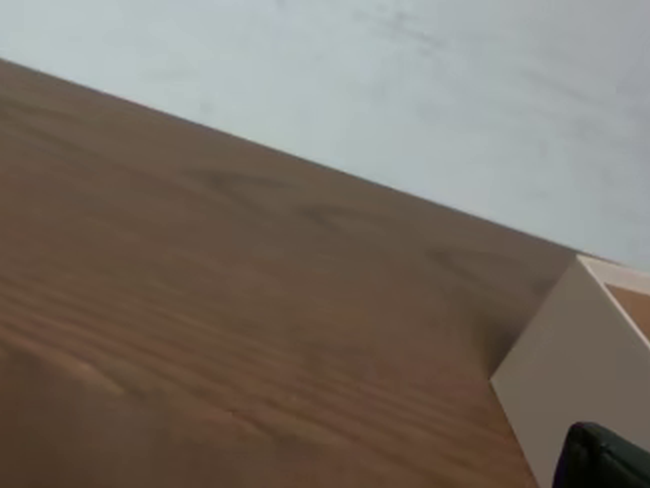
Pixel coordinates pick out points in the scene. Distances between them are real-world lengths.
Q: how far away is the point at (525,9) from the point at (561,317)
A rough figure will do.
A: 291 millimeters.
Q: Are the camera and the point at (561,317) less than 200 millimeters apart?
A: No.
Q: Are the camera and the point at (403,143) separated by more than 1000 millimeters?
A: No.
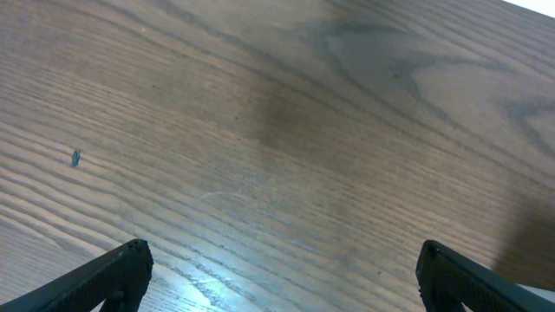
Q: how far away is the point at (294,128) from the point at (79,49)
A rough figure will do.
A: 209 millimeters.
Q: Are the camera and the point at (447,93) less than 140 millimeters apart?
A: No.
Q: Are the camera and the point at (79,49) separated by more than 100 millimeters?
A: Yes.
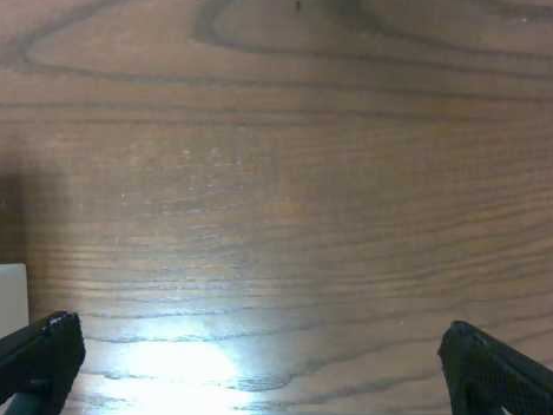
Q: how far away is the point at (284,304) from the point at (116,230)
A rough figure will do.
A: 125 millimeters.
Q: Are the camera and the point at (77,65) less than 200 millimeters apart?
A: No.
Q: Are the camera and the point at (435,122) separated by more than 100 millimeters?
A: Yes.
